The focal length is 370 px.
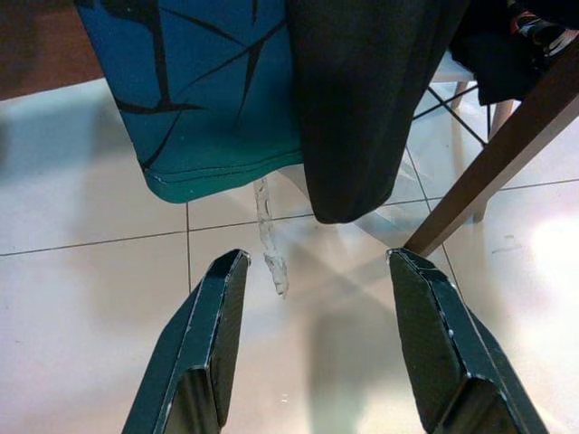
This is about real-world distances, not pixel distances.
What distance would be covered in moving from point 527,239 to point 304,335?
0.584 m

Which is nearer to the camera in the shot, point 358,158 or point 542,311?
point 358,158

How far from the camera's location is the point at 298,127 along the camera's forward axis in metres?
0.205

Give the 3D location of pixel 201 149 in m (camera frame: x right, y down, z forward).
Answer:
(-0.048, -0.036, 0.196)

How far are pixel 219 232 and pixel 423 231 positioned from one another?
1.512 ft

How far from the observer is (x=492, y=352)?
2.79 inches

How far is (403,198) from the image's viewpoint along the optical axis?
0.927 meters

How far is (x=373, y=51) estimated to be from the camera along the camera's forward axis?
0.500ft

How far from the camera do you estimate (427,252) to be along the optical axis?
2.638 ft

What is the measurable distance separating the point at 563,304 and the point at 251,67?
3.055ft

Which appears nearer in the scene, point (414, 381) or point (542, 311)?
point (414, 381)

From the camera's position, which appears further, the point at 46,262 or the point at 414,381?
the point at 46,262

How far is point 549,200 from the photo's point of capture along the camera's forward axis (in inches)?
36.47

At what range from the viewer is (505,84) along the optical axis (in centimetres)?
45.6

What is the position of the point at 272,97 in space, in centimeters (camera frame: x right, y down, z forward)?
(-0.9, -5.9, 18.0)

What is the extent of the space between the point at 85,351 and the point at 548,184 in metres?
1.161

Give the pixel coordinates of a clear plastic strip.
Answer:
(269, 243)

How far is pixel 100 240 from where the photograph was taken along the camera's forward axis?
0.866 meters
